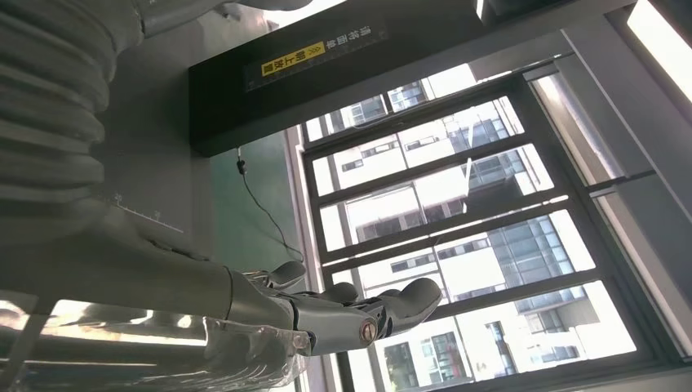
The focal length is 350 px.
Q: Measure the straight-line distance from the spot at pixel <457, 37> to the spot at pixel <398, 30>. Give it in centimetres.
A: 7.5cm.
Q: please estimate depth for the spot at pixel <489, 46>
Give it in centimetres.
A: 42.5cm.
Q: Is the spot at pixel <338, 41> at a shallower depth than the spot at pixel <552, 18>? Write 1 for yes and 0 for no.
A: 0
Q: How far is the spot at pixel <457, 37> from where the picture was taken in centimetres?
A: 41.7cm.
